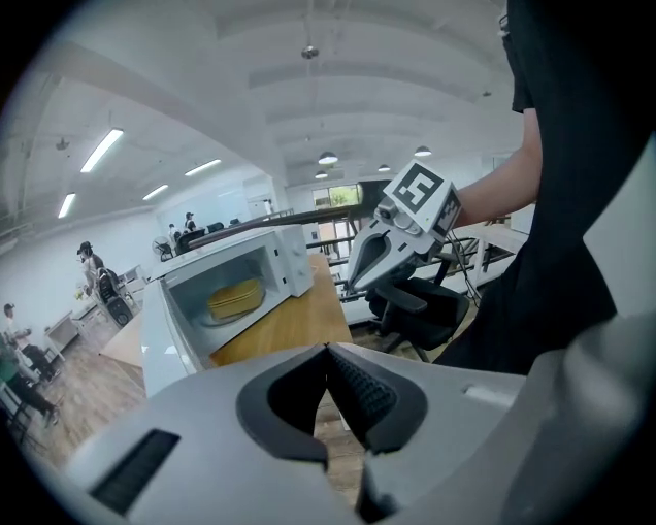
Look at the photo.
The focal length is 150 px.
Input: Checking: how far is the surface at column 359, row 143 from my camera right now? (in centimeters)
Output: about 374.2 centimeters
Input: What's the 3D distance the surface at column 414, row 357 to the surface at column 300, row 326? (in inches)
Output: about 38.6 inches
